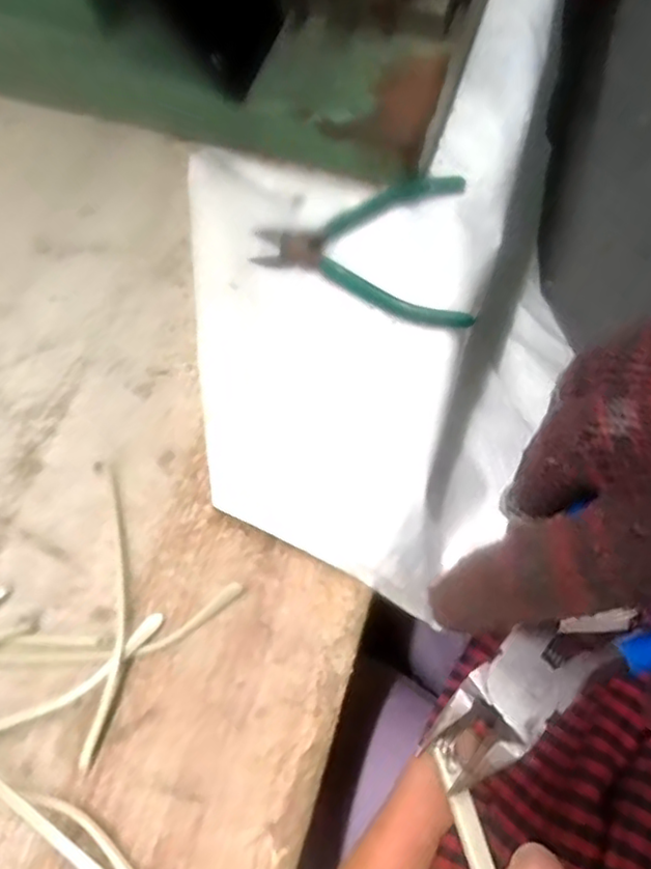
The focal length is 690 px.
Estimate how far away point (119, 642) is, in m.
0.310
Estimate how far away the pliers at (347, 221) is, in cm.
39.3
